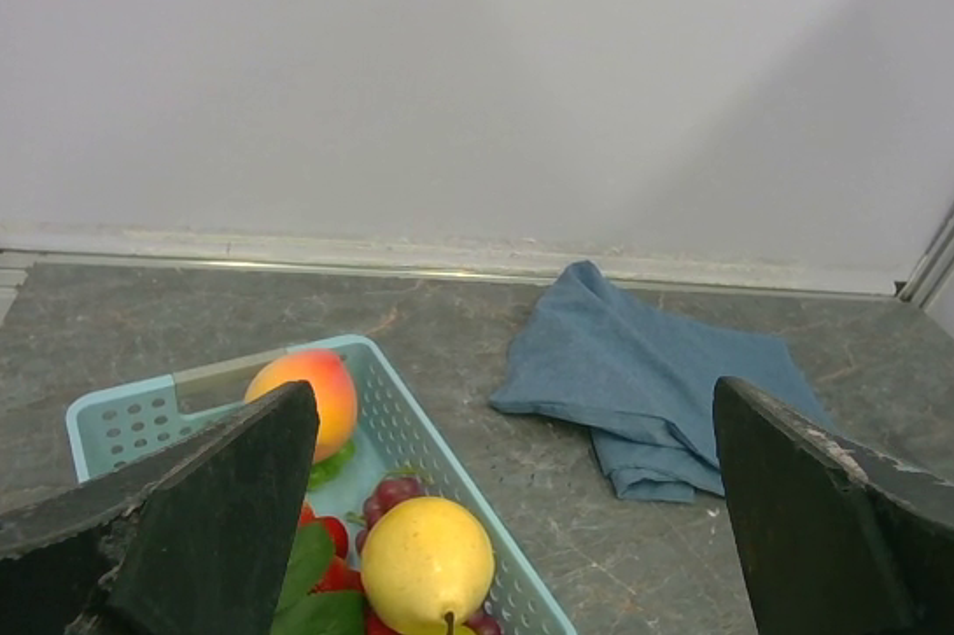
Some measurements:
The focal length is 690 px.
How far away does the basket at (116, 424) sit from the point where this was shot, in mm?
450

Relative to the TCP, is the basket off to the right?
No.

So how far away from us is the peach at (322, 368) in this picture, in mm?
461

Does the peach at (322, 368) lie on the left-hand or right-hand side of the gripper?
left

